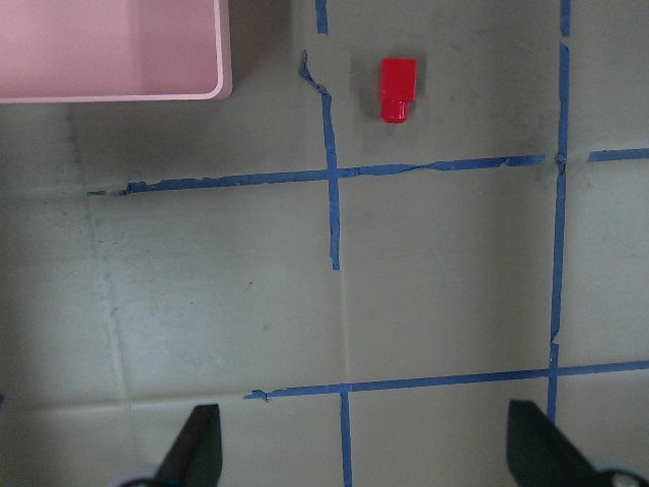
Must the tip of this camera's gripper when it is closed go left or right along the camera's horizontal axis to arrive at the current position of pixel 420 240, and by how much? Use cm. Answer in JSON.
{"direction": "right", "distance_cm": 8.4}

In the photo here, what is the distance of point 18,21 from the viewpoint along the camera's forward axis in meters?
0.441

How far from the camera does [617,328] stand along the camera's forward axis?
52.5 centimetres

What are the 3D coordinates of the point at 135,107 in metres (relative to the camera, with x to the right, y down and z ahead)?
(-0.193, -0.132, 0.462)

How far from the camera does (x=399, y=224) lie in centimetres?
49.4

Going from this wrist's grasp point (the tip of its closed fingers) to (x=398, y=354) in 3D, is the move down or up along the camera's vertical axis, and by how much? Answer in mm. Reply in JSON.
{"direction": "down", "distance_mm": 67}

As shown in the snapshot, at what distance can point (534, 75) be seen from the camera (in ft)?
1.537

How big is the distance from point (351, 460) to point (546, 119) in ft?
1.421

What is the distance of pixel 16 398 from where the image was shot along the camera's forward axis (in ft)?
1.703

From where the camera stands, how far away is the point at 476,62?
0.464 metres

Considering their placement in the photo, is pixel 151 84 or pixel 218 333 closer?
pixel 151 84

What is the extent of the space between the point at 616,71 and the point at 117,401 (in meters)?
0.635

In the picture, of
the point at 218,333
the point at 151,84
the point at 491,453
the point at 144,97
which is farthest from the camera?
the point at 491,453

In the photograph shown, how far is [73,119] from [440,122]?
0.366 metres

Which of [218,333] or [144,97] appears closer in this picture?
[144,97]

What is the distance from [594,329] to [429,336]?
187 mm

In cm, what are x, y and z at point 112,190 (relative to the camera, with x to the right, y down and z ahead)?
(-22.3, -5.1, 47.8)

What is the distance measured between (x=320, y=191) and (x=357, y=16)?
6.78 inches

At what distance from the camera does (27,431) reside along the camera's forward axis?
527 mm

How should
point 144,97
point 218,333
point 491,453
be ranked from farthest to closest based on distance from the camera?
point 491,453, point 218,333, point 144,97

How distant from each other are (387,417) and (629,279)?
0.309 metres

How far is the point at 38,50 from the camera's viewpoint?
0.447 meters

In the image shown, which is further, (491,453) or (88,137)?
(491,453)

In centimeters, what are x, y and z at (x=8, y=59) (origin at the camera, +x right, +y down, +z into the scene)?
(-31.0, -17.4, 44.8)

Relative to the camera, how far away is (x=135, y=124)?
18.34 inches

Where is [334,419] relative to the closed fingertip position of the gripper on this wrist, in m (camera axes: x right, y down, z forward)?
(-0.007, 0.145, 0.376)

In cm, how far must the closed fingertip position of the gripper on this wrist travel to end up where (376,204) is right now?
34.5
